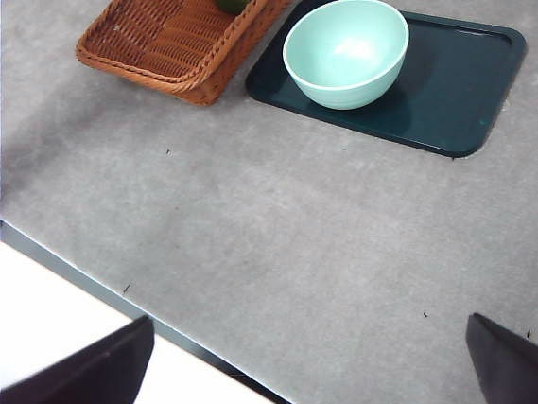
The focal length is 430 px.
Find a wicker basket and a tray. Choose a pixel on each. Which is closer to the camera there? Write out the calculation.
Wicker basket: pixel (180, 47), depth ≈ 53.4 cm
Tray: pixel (440, 108), depth ≈ 41.9 cm
Compare the depths: 41.9 < 53.4
Closer: tray
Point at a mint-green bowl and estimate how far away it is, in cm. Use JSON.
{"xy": [345, 49], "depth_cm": 45.9}
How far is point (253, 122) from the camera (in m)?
0.467
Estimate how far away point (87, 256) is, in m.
0.432
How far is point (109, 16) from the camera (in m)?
0.505
